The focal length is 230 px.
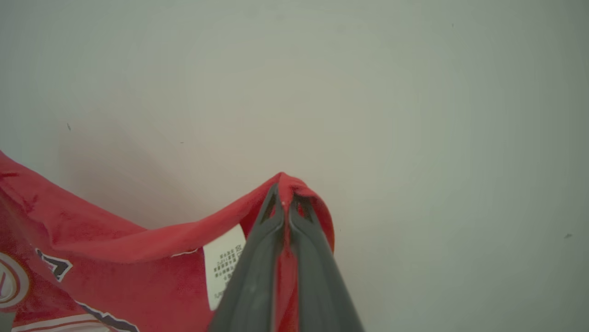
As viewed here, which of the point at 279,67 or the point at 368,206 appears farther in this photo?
the point at 368,206

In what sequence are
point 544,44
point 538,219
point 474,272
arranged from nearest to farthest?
1. point 544,44
2. point 538,219
3. point 474,272

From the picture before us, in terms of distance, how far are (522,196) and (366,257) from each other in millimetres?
159

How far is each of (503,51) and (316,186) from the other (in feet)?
0.689

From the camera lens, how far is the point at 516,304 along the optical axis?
0.779ft

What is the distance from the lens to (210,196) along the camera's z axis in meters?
0.282

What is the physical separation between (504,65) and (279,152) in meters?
0.224

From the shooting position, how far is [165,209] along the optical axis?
0.325m

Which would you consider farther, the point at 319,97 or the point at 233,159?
the point at 233,159

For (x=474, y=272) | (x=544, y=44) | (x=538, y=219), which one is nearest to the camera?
(x=544, y=44)

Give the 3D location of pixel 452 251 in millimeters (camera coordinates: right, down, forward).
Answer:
(166, 72, 235)

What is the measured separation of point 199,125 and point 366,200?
0.655ft

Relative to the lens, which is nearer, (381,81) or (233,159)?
(381,81)

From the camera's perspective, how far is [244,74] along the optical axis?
22.2 cm

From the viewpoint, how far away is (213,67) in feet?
0.742

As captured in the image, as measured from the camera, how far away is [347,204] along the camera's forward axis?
0.244 meters

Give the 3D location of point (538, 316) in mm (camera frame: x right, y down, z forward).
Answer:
(273, 149, 236)

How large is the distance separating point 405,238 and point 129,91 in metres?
0.356

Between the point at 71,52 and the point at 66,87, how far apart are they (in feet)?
0.164

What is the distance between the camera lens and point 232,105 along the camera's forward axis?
0.235 meters

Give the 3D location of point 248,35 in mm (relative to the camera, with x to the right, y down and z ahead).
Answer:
(-44, -138, 209)

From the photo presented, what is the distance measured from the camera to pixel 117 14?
229mm

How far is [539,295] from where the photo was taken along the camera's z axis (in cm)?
22.9
